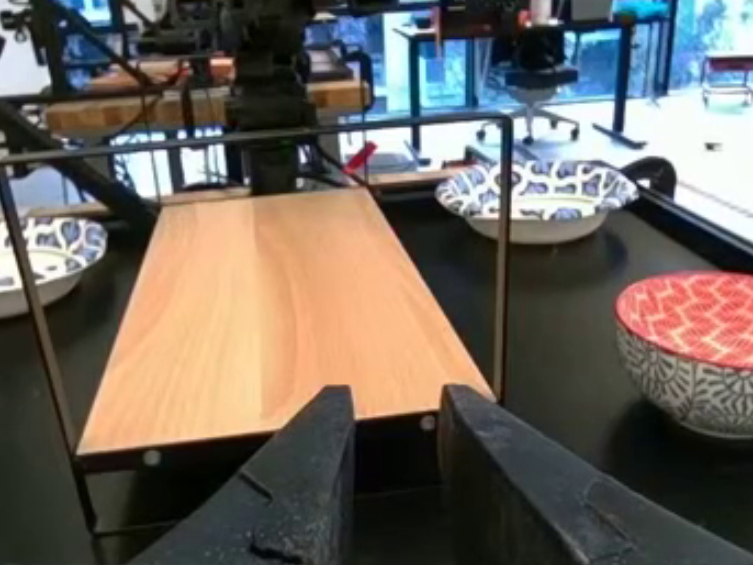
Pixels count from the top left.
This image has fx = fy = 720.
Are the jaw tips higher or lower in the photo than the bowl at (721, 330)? lower
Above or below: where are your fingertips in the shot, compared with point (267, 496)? above
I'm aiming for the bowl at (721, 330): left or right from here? right
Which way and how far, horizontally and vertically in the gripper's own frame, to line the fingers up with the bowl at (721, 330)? right by 21.7 cm and down by 11.0 cm
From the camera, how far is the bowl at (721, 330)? about 42.9 cm
